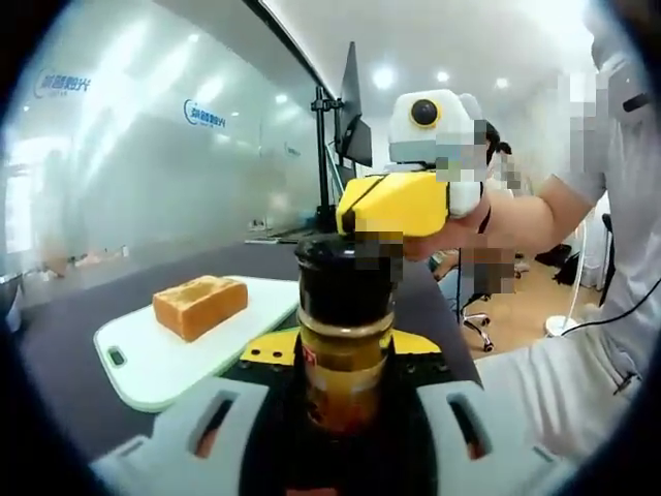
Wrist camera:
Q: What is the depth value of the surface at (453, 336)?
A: Approximately 161 millimetres.
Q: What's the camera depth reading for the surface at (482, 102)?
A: Roughly 2087 millimetres from the viewpoint.
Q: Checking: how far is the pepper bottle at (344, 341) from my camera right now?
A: 69 millimetres from the camera.
